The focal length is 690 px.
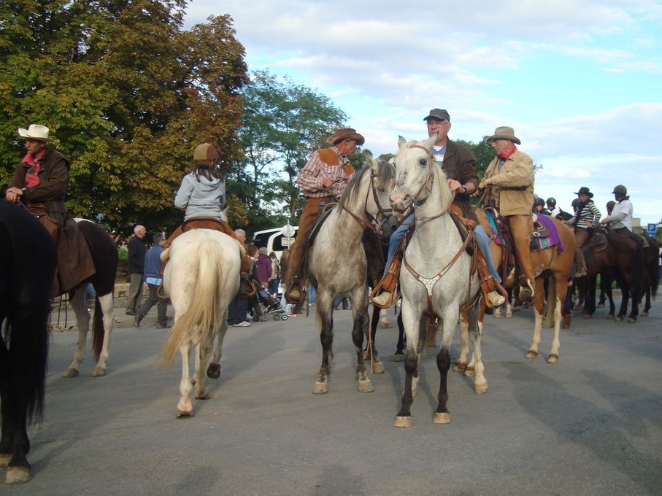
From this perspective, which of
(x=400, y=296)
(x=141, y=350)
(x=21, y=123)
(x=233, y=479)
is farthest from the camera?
(x=21, y=123)

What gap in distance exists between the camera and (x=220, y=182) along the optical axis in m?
8.86

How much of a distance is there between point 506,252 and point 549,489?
5511 millimetres

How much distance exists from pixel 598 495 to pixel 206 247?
4.69 meters

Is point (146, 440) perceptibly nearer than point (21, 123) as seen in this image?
Yes

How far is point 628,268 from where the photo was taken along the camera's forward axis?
16.3 metres

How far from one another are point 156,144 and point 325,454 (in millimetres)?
25186

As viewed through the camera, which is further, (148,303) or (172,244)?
(148,303)

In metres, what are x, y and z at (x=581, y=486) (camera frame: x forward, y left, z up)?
(4.80, -1.74, -1.66)

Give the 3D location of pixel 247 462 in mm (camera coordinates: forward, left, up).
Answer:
(5477, 661, -1688)

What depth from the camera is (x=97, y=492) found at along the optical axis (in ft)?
15.8

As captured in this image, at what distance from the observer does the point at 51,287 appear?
19.2 feet

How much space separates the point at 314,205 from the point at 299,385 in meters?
2.41

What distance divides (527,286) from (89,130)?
21.7 m

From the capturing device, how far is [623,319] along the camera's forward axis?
54.4 ft

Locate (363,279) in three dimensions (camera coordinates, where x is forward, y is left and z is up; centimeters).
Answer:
(861, -40, -38)

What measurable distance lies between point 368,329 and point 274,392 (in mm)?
1377

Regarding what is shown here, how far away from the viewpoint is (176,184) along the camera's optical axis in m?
29.1

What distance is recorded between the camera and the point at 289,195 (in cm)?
5670

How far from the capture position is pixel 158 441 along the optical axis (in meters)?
6.11

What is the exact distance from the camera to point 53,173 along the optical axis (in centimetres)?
860

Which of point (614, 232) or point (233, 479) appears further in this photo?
point (614, 232)

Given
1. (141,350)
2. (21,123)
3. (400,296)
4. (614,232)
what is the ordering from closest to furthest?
(400,296)
(141,350)
(614,232)
(21,123)
